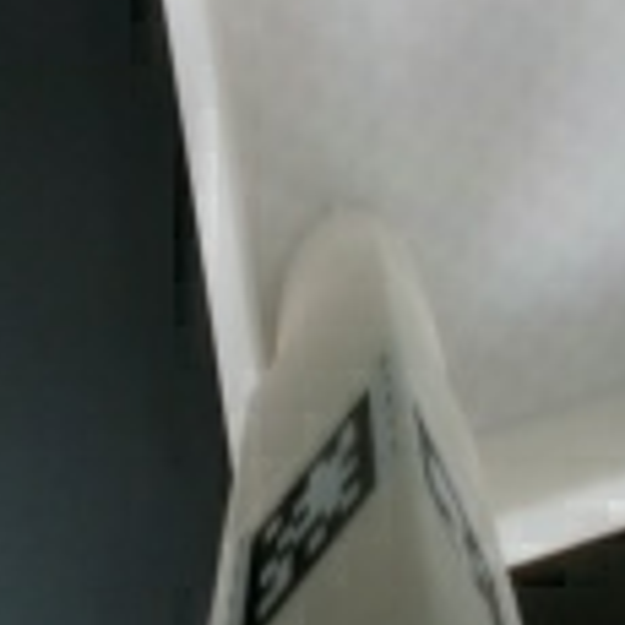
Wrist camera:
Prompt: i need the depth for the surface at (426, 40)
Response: Estimated at 17.9 cm.

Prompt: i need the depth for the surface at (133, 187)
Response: Estimated at 18.5 cm.

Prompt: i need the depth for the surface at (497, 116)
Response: Estimated at 18.2 cm.

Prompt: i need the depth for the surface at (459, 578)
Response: Estimated at 8.3 cm.

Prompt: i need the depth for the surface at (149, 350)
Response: Estimated at 19.1 cm.

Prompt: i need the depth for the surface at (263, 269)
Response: Estimated at 18.6 cm.

